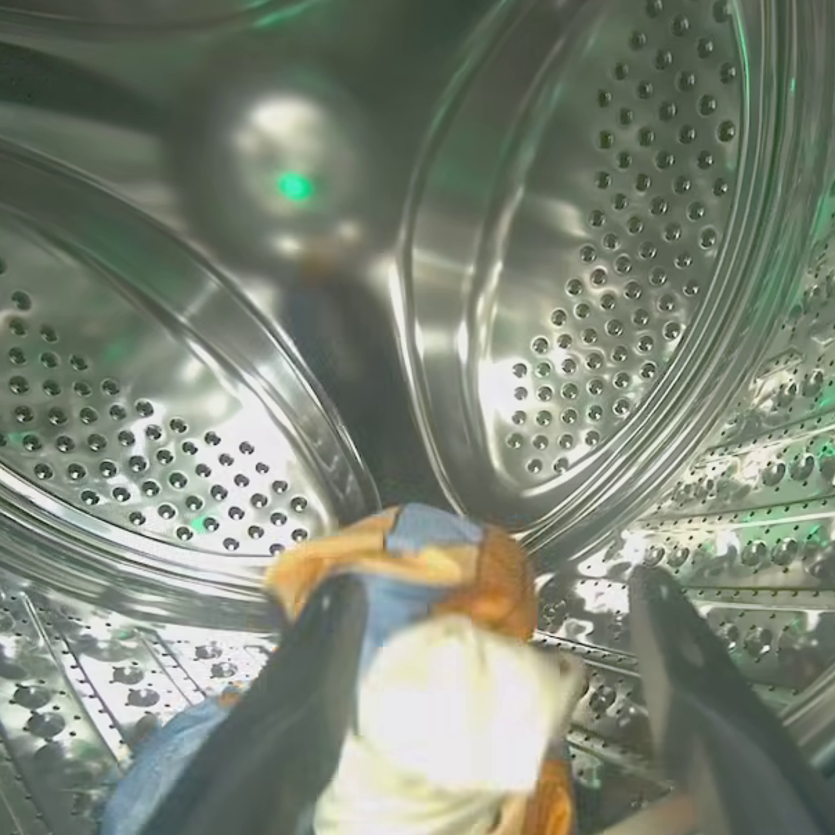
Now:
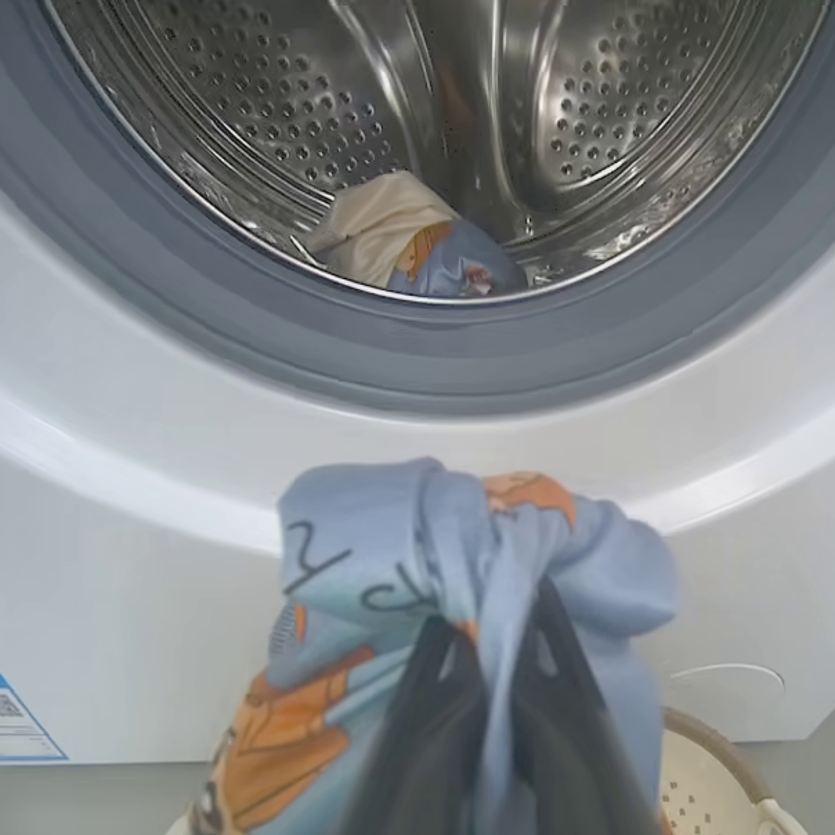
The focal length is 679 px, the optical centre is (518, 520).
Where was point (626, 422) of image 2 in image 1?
out of view
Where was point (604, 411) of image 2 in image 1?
out of view
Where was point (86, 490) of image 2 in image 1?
out of view
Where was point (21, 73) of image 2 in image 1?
out of view
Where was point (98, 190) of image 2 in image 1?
out of view
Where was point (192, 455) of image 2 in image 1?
out of view
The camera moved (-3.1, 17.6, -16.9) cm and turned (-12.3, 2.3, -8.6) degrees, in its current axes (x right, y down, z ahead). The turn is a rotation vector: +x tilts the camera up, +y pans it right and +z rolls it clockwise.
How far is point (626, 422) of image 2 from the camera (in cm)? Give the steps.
Match in image 1: out of view, so can't triangulate
Depth ≈ 30.2 cm
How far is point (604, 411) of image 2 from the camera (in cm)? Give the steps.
Match in image 1: out of view, so can't triangulate
Depth ≈ 29.8 cm
